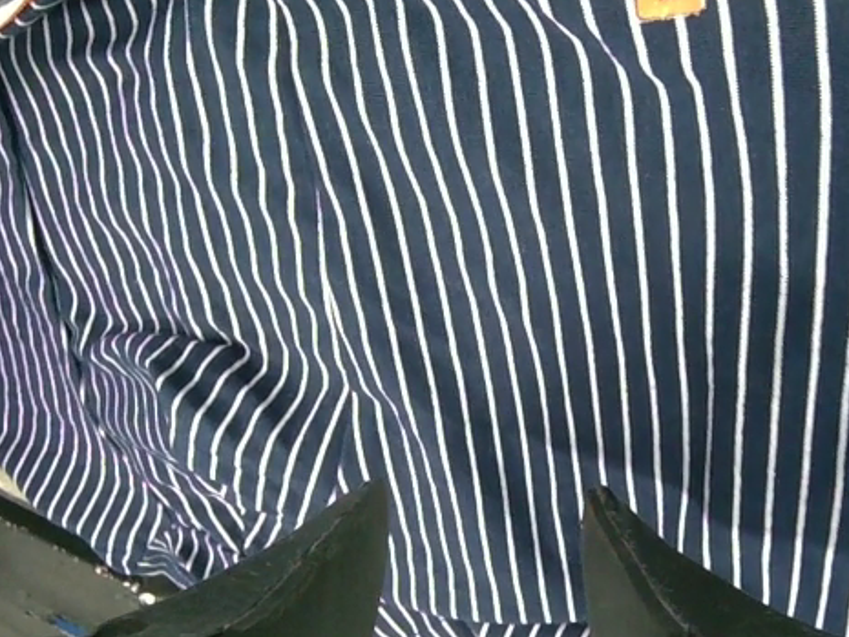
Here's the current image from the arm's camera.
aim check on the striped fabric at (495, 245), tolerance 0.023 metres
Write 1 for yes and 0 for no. 0
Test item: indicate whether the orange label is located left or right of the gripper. right
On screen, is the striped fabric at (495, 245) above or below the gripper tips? above
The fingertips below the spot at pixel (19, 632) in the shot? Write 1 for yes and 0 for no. 0
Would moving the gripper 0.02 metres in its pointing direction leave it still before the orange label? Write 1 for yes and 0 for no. 1
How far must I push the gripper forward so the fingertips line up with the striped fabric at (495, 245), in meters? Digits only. 0.038
